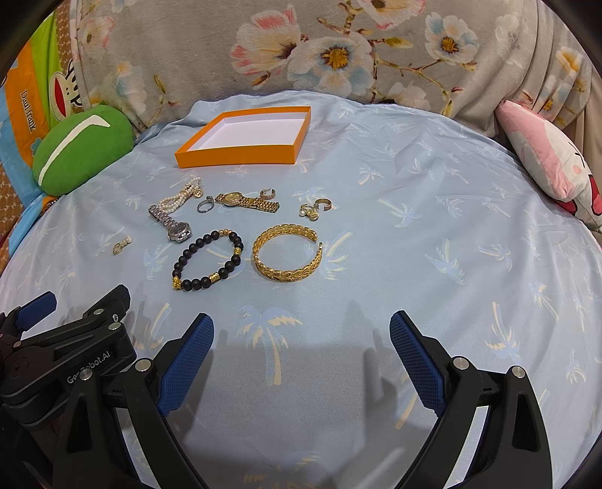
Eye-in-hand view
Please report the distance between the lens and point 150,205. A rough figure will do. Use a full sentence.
By my estimate, point 150,205 is 261 millimeters from the camera.
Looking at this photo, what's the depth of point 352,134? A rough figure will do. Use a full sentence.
The distance between the lens and point 352,134 is 385 millimeters.
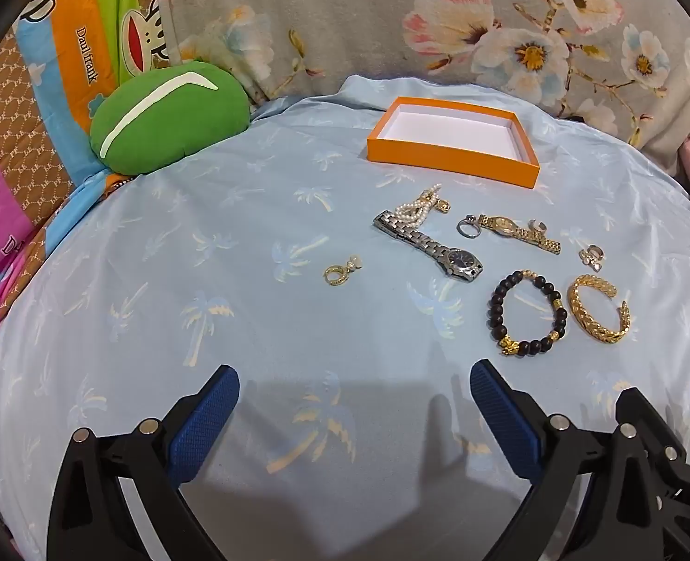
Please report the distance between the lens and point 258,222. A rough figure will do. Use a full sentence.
By my estimate, point 258,222 is 244 millimeters from the camera.
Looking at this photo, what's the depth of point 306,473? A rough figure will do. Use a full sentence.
The distance between the lens and point 306,473 is 104 millimeters.
